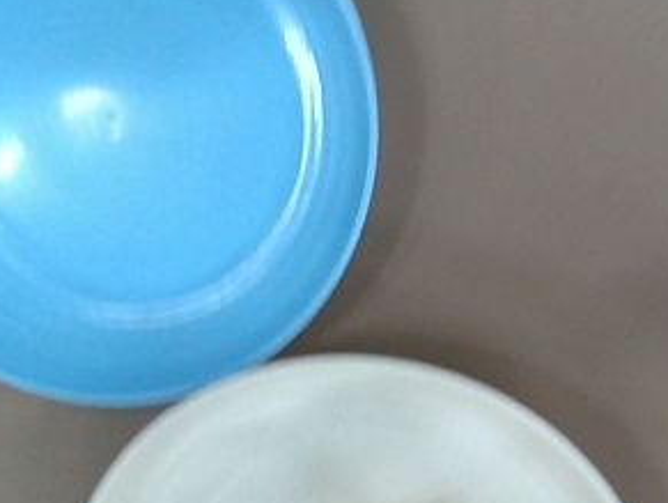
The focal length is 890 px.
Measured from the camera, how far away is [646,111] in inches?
12.08

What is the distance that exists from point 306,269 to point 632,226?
0.120 meters

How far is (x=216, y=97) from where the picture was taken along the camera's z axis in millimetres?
323

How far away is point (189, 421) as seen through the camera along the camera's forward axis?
1.079 ft

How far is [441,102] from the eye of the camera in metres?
0.319

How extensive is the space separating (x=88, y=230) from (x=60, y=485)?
4.41 inches

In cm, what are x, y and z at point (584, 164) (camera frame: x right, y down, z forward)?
(9.1, -3.2, 31.4)

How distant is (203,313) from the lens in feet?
1.104

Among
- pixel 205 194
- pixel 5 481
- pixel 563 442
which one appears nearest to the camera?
pixel 563 442

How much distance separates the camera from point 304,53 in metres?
0.312

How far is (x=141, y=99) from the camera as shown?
0.327 meters

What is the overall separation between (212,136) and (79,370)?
9.9 cm

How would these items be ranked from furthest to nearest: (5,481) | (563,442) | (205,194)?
(5,481) > (205,194) > (563,442)

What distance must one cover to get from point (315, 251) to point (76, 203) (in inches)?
3.57

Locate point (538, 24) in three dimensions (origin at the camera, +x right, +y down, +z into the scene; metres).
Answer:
(0.072, -0.080, 0.307)

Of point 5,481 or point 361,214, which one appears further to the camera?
point 5,481

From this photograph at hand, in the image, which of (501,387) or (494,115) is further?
(501,387)

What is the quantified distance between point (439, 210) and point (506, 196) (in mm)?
25

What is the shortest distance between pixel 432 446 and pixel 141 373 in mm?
112

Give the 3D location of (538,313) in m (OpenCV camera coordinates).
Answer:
(0.077, 0.023, 0.328)

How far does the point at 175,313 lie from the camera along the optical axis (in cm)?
34.0

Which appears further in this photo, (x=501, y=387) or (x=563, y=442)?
(x=501, y=387)

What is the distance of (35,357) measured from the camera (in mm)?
338
